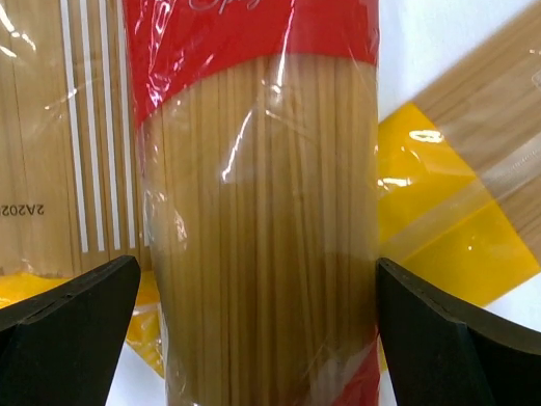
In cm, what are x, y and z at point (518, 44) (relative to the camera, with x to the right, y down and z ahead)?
(8.5, -5.5, 14.1)

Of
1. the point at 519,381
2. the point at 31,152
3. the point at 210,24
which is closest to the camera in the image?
the point at 519,381

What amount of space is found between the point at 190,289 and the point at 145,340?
0.187ft

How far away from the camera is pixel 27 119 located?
0.448 feet

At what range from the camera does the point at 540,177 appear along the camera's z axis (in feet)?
0.46

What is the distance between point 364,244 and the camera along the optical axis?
0.13 metres

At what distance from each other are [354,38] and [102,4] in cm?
8.3

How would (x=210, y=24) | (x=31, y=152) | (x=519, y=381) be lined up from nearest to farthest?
(x=519, y=381) → (x=210, y=24) → (x=31, y=152)

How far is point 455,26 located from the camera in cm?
15.4

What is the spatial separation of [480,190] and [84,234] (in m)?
0.14

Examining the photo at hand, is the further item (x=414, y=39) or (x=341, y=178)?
(x=414, y=39)

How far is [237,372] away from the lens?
12.1 centimetres

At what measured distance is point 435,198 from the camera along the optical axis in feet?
0.47

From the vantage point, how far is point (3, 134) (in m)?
0.14

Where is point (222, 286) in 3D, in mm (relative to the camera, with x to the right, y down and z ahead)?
(-14, 25, 120)

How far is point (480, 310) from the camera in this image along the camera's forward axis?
0.307 feet

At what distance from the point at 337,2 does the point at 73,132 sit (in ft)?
0.32

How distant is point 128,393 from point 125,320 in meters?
0.07

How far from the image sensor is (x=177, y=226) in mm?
121

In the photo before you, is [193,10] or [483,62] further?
[483,62]

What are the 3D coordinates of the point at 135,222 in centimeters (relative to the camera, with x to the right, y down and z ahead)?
(-5.2, 0.8, 15.6)

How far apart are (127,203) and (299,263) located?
0.237ft
